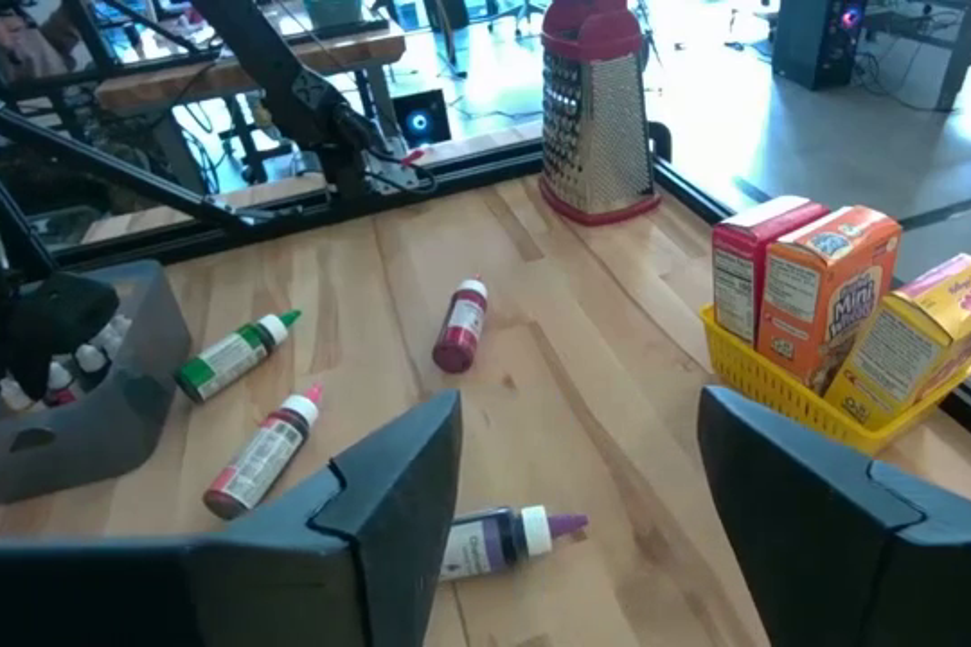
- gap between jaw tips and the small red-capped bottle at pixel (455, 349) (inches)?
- roughly 14.9 in
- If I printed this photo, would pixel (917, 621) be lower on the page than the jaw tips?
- yes
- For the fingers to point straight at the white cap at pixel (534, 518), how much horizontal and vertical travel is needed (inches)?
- left 0.5 in, down 7.0 in
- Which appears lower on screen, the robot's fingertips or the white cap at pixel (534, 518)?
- the white cap at pixel (534, 518)
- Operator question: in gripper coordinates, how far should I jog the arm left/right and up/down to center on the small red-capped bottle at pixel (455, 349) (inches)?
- left 3.1 in, down 5.4 in
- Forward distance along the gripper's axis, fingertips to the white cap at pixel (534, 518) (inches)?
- roughly 7.4 in
